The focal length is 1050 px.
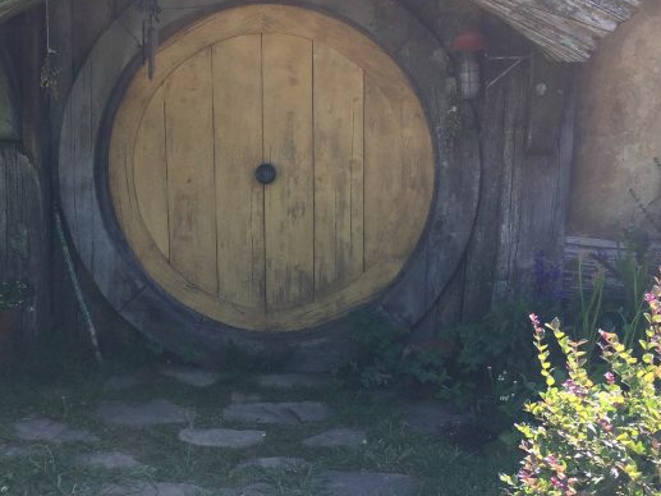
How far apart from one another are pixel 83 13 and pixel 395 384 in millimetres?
2618

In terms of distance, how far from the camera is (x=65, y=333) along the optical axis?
5782 mm

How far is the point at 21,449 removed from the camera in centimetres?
453

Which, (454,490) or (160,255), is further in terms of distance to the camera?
(160,255)

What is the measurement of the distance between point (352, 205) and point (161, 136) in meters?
1.14

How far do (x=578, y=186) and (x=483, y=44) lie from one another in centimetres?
88

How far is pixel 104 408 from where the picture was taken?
5.13 meters

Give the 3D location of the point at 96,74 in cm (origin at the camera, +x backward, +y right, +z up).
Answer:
(-569, -128, 95)

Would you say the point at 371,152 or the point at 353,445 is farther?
the point at 371,152

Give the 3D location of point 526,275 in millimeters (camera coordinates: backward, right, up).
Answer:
(-5566, 1007, -146)

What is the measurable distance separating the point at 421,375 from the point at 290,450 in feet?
3.13

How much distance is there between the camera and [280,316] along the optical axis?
605 cm

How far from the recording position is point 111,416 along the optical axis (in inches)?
198

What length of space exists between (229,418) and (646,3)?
2887mm

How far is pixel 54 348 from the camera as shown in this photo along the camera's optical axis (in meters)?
5.63

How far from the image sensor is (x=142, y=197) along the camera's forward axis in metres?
5.92

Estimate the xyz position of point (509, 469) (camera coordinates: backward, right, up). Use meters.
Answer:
(-4.34, 0.73, -0.91)

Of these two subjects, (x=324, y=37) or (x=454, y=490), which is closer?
(x=454, y=490)

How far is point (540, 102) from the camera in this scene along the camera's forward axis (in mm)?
5377

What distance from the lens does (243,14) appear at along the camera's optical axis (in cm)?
576

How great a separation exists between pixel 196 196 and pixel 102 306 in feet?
2.69
